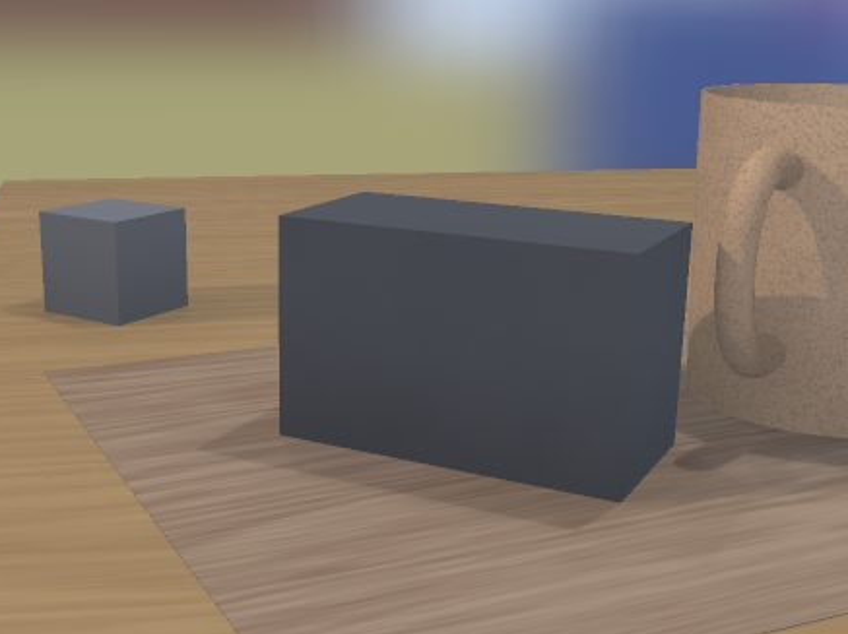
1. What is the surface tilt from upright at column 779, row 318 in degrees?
2 deg.
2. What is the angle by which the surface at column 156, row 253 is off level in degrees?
90 deg.
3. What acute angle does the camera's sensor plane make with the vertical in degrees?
14 deg.
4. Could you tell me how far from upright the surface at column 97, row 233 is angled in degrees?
0 deg.
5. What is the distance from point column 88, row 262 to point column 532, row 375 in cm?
20.5 centimetres.
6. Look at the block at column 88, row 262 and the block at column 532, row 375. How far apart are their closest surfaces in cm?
11.1 centimetres.
